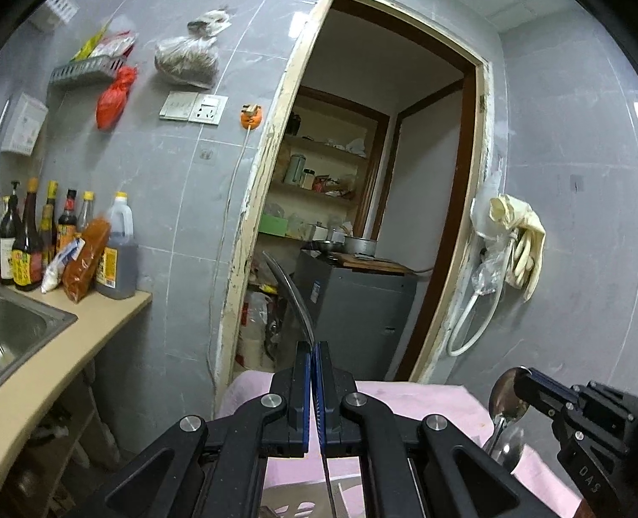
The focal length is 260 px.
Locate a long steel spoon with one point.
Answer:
[290,293]

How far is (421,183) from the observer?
4.635 ft

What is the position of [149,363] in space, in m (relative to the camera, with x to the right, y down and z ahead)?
(-0.498, 0.296, 0.598)

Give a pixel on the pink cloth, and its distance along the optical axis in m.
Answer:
(421, 396), 0.428 m

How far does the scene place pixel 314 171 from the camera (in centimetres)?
196.6

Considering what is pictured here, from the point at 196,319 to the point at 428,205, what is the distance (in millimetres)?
1237

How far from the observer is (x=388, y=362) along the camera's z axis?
4.098 feet

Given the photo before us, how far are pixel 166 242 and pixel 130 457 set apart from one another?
0.89 metres

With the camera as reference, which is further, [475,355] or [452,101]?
[452,101]

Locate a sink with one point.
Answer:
(7, 326)

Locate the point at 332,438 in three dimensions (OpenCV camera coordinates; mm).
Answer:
(4, 52, 63)

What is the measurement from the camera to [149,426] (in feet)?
2.02

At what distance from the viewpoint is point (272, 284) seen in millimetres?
1870

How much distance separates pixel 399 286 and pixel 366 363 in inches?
16.14

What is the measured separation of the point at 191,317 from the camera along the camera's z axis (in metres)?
0.62

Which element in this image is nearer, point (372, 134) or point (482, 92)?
point (482, 92)

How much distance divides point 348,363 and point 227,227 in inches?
34.64

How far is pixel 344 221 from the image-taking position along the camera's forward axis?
203.6 cm

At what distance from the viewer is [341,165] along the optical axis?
6.601 feet

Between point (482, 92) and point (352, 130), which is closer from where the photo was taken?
point (482, 92)

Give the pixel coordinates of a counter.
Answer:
[62, 360]

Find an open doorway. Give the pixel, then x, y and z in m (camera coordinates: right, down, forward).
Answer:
(358, 225), at (0.296, -0.255, 1.956)
